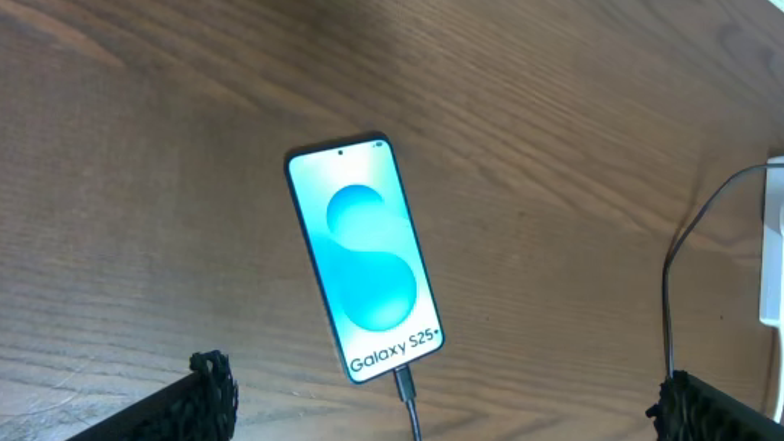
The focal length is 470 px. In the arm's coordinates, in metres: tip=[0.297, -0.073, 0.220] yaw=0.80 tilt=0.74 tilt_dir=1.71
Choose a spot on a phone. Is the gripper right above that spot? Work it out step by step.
Phone: at (366, 258)
Going straight down, the gripper lands at: (264, 318)
Gap right in the image ≈ 0.061 m
Gap up in the image ≈ 0.040 m
Image right, in the arm's axes = (cos(yaw), sin(yaw)) = (cos(0.80), sin(0.80)) = (0.697, 0.717)
Image up, in the arm's axes = (-sin(yaw), cos(yaw)) = (-0.717, 0.697)
Move = gap right × image right + gap up × image up = 0.061 × (0.697, 0.717) + 0.040 × (-0.717, 0.697) = (0.014, 0.072) m
Target = tip + move = (0.297, -0.073) + (0.014, 0.072) = (0.311, -0.001) m
Length of the move = √(0.014² + 0.072²) = 0.073 m
Lined up (within 0.02 m)? 0.073 ≥ 0.02, so no
